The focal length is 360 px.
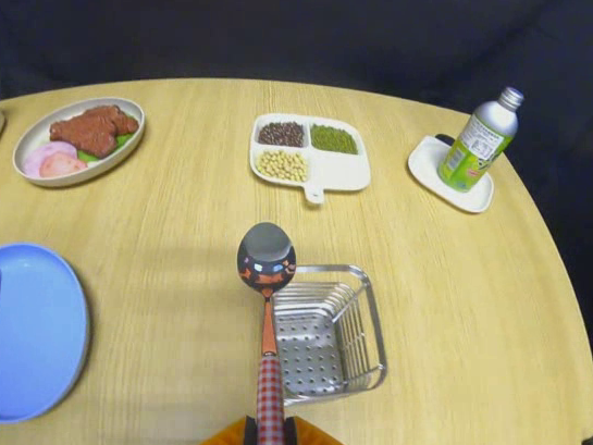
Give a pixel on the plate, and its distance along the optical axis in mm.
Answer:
[11, 330], 257 mm

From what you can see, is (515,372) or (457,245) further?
(457,245)

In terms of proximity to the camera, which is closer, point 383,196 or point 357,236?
point 357,236

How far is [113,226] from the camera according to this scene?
14.29 inches

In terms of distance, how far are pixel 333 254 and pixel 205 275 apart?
0.452 ft

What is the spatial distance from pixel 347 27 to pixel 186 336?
0.639m

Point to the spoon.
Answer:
(270, 350)

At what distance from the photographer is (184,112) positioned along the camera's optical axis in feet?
1.707

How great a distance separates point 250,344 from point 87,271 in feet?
0.632

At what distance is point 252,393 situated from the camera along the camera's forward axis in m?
0.271

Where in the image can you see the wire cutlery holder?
[328, 333]

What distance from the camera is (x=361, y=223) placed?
16.26 inches

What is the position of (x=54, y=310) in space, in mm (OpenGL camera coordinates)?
(-234, -89, -278)

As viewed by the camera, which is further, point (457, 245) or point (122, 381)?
point (457, 245)

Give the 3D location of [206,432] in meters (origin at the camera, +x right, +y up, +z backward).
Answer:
(-0.074, -0.199, -0.241)

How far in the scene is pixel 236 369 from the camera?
28.3cm

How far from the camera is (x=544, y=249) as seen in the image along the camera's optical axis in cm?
45.2

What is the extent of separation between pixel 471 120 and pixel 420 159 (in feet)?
0.374

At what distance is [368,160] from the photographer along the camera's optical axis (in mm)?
488

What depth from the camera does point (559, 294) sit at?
0.403 m
